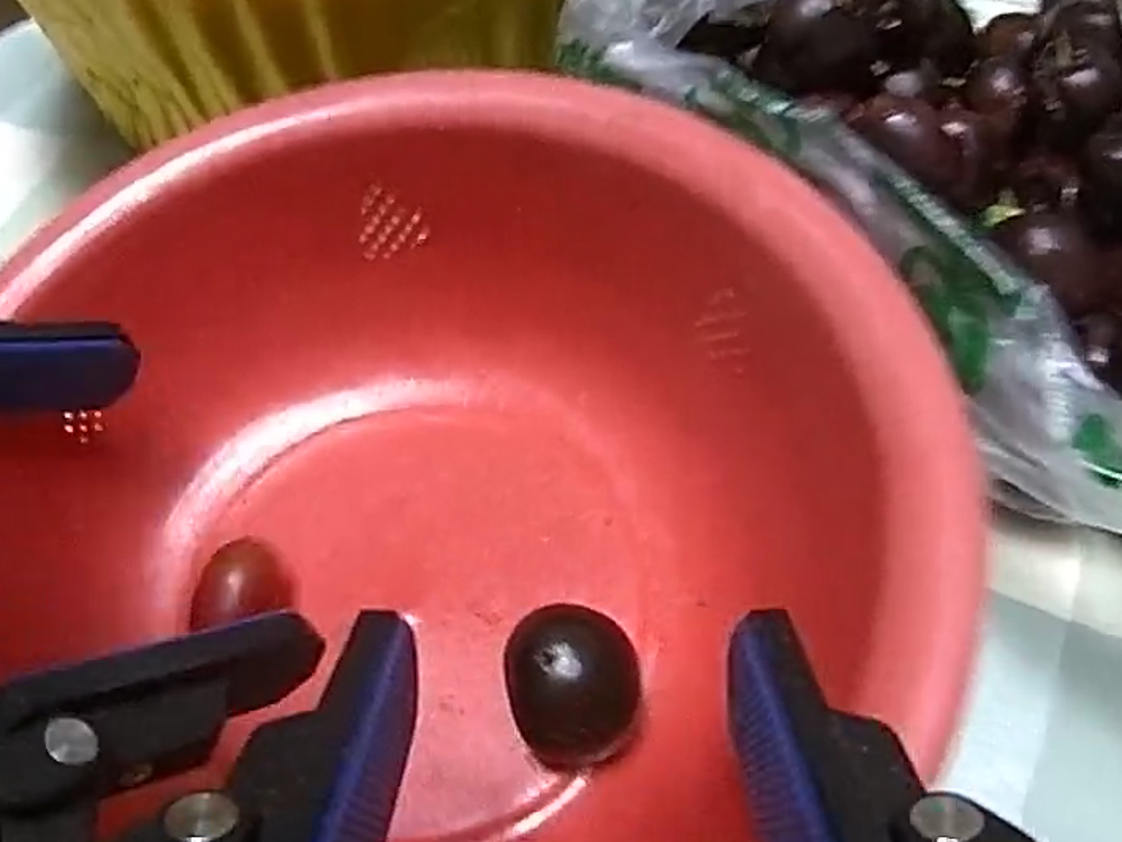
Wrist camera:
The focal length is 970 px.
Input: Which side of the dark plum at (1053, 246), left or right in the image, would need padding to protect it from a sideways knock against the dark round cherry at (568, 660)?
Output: left
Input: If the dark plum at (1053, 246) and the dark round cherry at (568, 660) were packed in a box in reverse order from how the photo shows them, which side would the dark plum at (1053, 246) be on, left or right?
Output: left
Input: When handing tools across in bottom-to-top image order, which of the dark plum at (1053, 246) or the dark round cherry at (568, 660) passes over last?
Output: the dark plum
